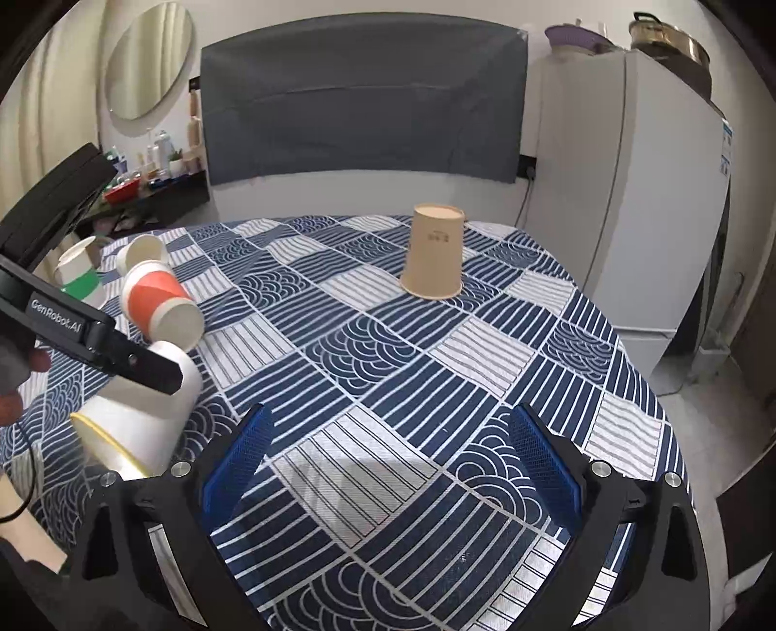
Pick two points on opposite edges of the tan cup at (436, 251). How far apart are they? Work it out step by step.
Physical size ≈ 5.4 cm
Endpoints: (408, 250), (462, 253)
Size in the image = √((462 − 408)² + (253 − 250)²) = 54 px
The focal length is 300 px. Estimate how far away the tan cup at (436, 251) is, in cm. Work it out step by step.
Distance from the camera = focal length × physical size ÷ size in the image = 300 × 5.4 ÷ 54 = 30.0 cm
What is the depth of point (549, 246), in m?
0.819
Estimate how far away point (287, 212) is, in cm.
101.9
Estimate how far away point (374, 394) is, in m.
0.209
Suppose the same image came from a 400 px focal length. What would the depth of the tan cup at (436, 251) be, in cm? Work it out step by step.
Distance from the camera = focal length × physical size ÷ size in the image = 400 × 5.4 ÷ 54 = 40.0 cm
